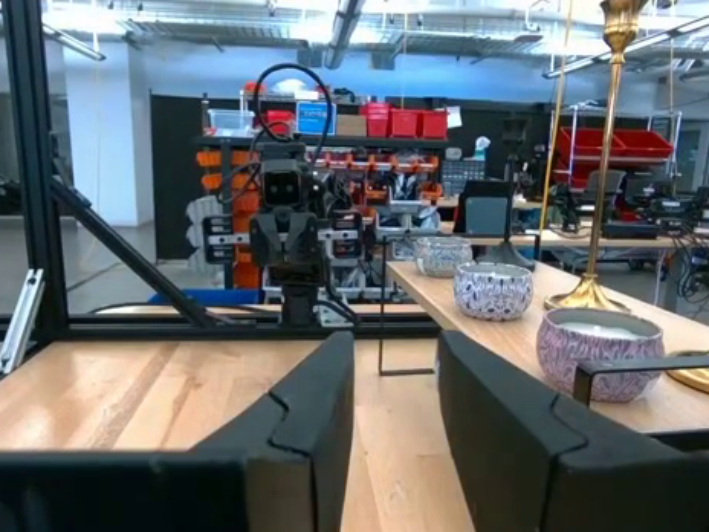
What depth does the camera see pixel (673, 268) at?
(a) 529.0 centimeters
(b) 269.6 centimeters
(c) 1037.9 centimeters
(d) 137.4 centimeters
b
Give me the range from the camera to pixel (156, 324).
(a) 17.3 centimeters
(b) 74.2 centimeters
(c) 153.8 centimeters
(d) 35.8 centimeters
b
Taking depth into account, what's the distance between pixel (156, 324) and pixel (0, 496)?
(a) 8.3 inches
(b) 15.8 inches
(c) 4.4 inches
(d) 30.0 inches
d
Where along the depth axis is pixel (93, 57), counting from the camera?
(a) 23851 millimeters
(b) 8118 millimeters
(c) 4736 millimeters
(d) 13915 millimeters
c
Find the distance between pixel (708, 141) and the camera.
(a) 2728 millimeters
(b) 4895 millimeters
b
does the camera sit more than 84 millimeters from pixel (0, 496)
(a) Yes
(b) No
b
